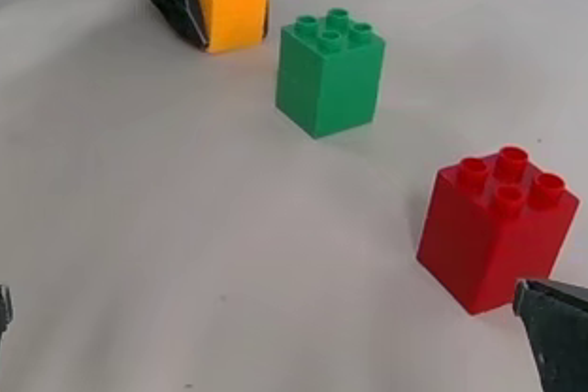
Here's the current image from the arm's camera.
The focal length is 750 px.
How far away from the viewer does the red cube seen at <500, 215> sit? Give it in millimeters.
215 mm
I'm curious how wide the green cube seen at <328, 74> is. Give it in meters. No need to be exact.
0.04 m
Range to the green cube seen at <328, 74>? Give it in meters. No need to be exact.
0.29 m
